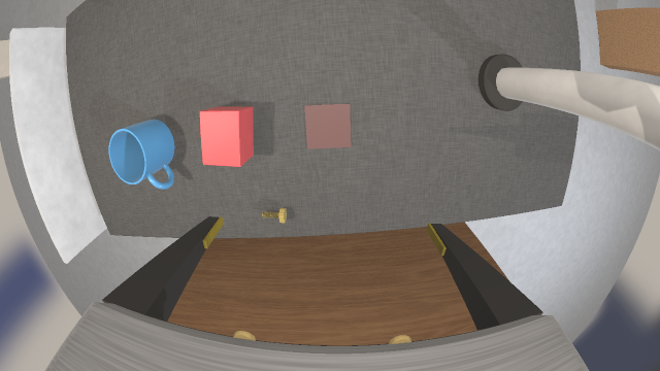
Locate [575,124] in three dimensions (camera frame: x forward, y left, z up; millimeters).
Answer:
(320, -496, 124)

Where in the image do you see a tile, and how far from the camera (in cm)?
(328, 126), 34.6 cm

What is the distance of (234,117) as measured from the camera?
11.32 inches

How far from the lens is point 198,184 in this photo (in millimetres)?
388

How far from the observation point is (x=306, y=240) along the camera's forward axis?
95.7cm

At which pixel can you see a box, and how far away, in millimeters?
(227, 135), 296 millimeters

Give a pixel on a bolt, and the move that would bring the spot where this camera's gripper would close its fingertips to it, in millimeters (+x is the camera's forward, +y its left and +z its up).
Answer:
[277, 214], offset (267, 80, -27)

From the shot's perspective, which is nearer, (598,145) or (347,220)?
(347,220)

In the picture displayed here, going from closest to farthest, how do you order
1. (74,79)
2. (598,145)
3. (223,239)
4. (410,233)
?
1. (74,79)
2. (410,233)
3. (223,239)
4. (598,145)

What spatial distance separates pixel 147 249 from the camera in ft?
5.128

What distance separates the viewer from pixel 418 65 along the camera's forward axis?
0.310 metres

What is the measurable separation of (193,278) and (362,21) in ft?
2.972

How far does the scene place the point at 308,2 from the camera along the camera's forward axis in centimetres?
27.9

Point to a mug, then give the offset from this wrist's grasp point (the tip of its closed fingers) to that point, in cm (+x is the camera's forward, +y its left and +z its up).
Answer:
(132,155), offset (22.0, 34.3, 7.3)

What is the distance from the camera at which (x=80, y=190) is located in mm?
418

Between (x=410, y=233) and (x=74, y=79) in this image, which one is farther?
(x=410, y=233)

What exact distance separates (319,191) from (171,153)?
25.7 centimetres

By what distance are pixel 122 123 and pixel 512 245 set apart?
7.019 feet

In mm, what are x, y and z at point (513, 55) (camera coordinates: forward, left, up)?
(289, -294, 210)

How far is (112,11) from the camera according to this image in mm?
257

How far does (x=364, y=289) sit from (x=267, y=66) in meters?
0.634
